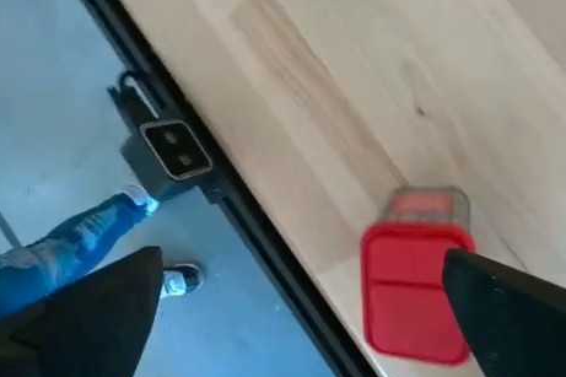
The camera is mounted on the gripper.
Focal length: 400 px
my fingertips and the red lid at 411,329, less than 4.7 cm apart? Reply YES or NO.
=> NO
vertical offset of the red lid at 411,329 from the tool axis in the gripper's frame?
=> down: 6.3 cm
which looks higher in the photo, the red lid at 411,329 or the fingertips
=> the fingertips
